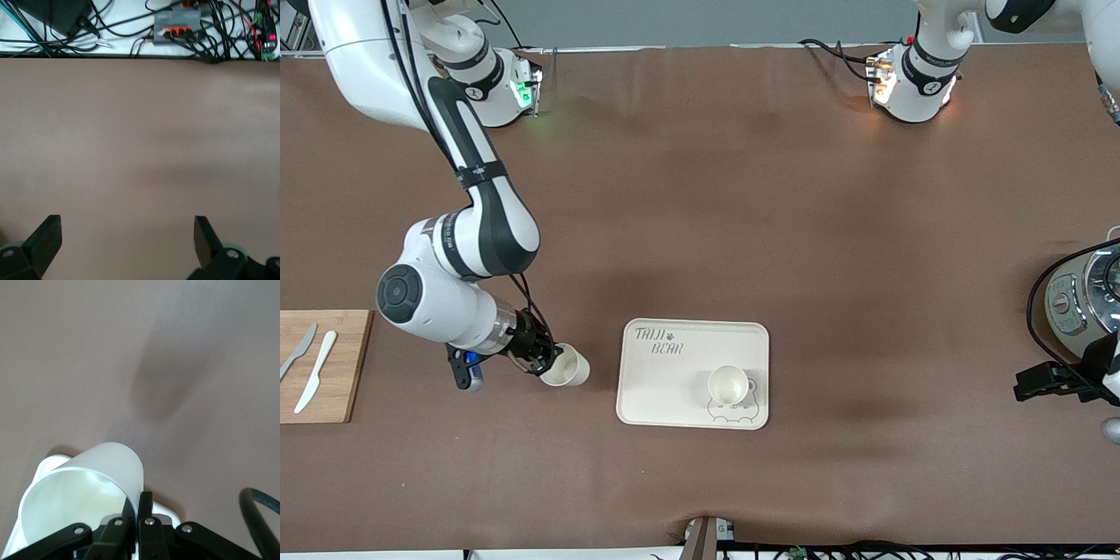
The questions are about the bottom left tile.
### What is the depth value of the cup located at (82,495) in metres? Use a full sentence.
The scene depth at the cup located at (82,495) is 0.199 m.

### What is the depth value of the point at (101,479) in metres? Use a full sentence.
The scene depth at the point at (101,479) is 0.222 m.

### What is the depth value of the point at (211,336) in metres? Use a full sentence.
The scene depth at the point at (211,336) is 0.236 m.

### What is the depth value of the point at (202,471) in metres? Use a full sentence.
The scene depth at the point at (202,471) is 0.291 m.

